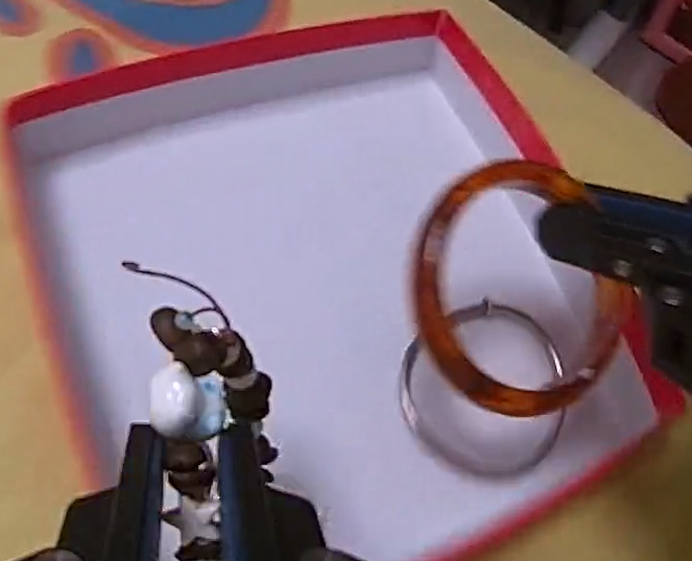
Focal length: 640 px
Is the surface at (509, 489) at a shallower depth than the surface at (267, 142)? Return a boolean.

true

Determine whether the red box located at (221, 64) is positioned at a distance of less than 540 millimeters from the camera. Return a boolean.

true

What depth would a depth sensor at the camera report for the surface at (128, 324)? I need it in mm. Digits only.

222

